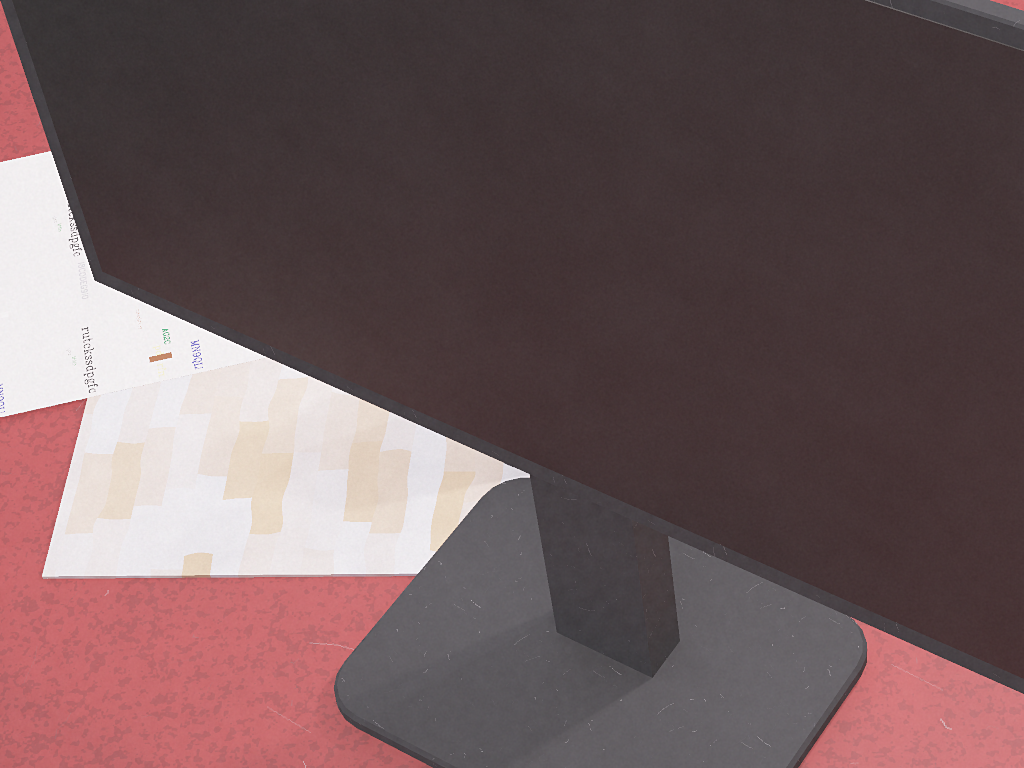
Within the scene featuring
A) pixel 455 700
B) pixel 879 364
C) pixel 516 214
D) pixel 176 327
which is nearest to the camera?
pixel 879 364

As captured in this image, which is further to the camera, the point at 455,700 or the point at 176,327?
the point at 176,327

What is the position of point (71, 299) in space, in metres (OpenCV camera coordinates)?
(-0.250, -0.048, 1.459)

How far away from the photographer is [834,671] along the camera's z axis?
47.79 inches

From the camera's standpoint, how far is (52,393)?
4.628 feet

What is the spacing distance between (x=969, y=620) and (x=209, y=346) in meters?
0.545

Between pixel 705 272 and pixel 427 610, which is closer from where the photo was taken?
pixel 705 272

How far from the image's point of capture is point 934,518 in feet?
3.234

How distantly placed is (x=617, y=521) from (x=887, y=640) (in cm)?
17.5

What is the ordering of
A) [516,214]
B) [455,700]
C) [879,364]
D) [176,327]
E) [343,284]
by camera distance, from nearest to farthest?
[879,364] < [516,214] < [343,284] < [455,700] < [176,327]

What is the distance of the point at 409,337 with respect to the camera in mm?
1120

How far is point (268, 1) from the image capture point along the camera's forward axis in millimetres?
1009

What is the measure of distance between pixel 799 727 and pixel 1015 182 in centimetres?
42.7

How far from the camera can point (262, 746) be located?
123.8 centimetres

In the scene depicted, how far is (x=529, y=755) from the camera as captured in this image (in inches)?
47.33

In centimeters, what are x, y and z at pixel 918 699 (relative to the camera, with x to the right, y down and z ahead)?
(19.2, 14.9, 121.2)

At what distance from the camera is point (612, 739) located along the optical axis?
1.203 metres

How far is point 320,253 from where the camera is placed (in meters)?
1.116

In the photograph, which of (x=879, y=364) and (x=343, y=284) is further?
(x=343, y=284)

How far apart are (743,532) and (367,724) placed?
0.248 meters

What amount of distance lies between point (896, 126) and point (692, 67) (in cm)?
8.0

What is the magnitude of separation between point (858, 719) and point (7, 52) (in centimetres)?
73.2

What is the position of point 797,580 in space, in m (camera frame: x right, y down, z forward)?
(0.119, 0.082, 1.073)
